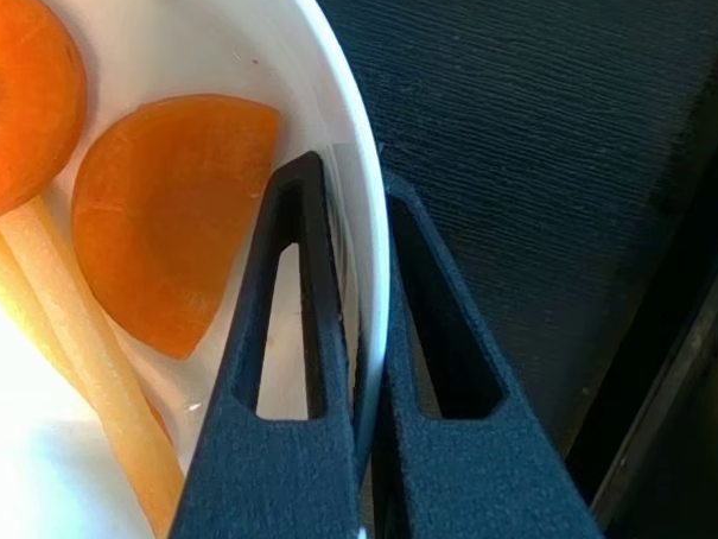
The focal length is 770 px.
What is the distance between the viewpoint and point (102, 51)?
0.453 feet

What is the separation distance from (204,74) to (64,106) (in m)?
0.027

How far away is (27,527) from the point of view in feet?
0.488

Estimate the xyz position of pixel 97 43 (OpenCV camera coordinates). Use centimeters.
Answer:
(-4.9, -4.3, 13.8)

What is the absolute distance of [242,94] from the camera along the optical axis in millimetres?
140

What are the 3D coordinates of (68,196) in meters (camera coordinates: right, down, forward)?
(-0.057, -0.014, 0.145)

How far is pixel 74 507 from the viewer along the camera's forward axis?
0.153 m

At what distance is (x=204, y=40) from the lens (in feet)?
0.444

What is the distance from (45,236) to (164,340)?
31 millimetres

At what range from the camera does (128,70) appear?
0.139 m

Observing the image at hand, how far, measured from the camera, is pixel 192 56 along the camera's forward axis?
13.7cm

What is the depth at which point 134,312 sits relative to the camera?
14.7cm

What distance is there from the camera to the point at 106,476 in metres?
0.159

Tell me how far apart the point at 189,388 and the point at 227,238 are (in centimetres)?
3.1

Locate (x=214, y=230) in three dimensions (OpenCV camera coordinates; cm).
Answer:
(-2.8, -0.7, 14.3)

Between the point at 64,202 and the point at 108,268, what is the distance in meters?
0.016

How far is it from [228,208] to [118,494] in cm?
6.5
